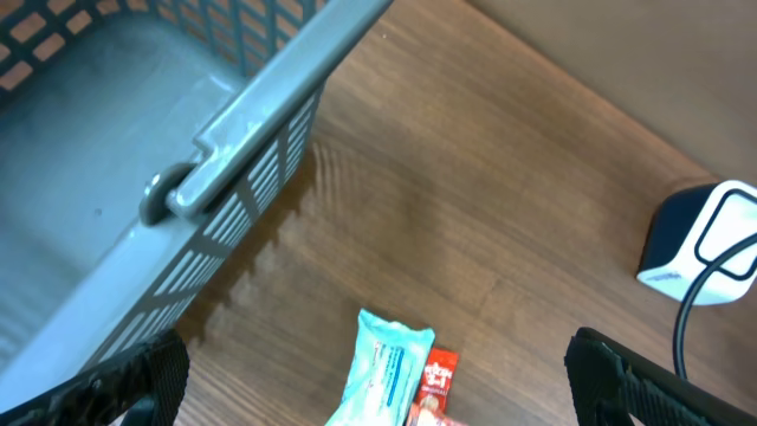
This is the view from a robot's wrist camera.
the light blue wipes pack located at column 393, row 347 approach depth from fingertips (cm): 20.5
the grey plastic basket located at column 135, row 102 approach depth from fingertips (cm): 30.2
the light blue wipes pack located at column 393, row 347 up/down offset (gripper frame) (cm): 20.6 down
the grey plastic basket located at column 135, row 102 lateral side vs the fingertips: left
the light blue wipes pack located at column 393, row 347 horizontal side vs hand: right
